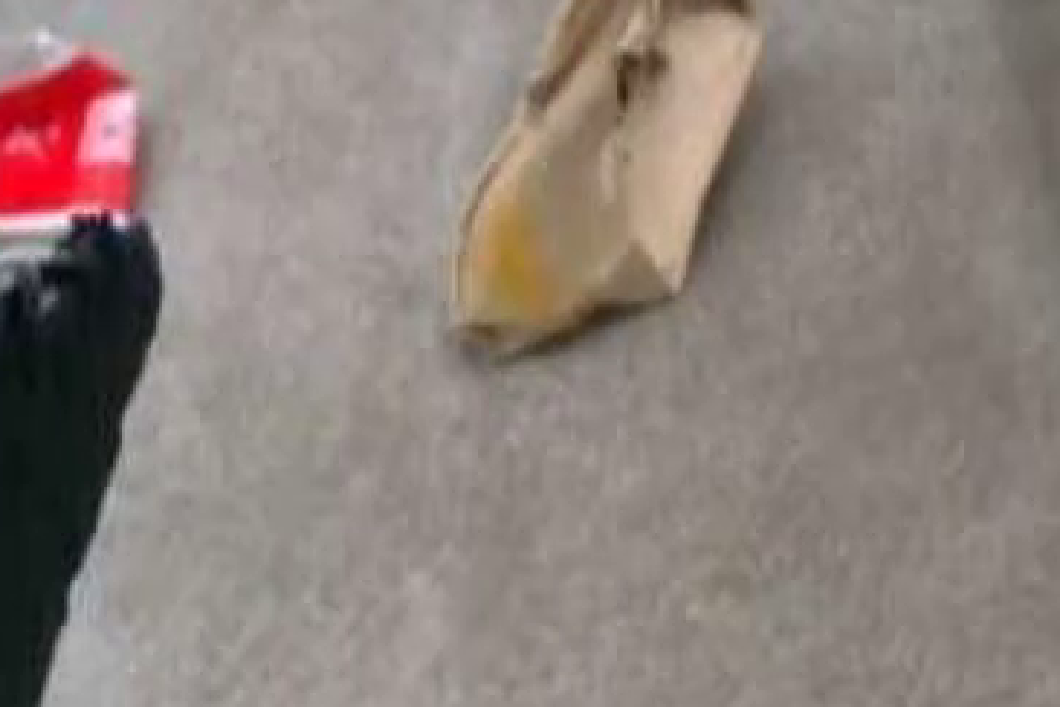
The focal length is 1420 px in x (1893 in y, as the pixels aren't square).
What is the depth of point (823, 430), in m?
0.549
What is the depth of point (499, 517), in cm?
54.2
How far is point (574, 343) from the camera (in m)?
0.594
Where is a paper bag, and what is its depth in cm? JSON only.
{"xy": [592, 186], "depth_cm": 58.7}
